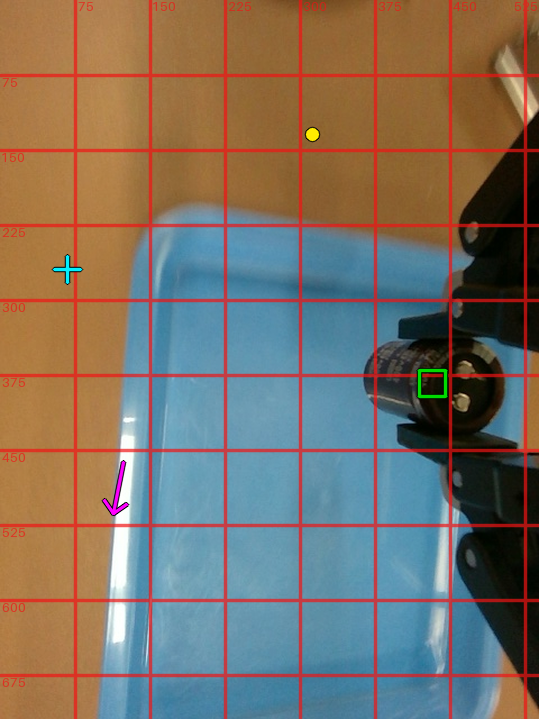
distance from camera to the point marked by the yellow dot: 0.285 m
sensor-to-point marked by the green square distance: 0.132 m
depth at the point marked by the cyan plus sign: 0.244 m
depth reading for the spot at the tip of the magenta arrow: 0.255 m
